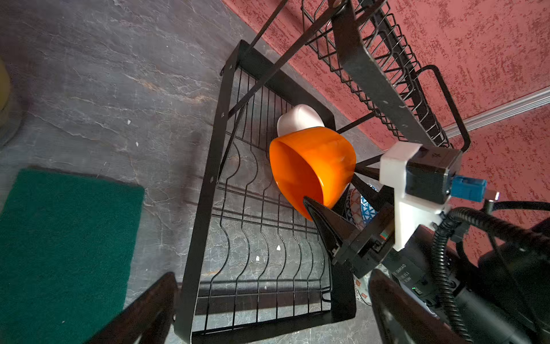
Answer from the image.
The white bowl @ <297, 117> is the goal; which way does the orange bowl @ <315, 166> move relative to the camera: farther or closer?
farther
Does a move to the right take the gripper toward the orange bowl @ <315, 166>?
yes
Is the white bowl @ <297, 117> positioned to the left of the end effector?
no
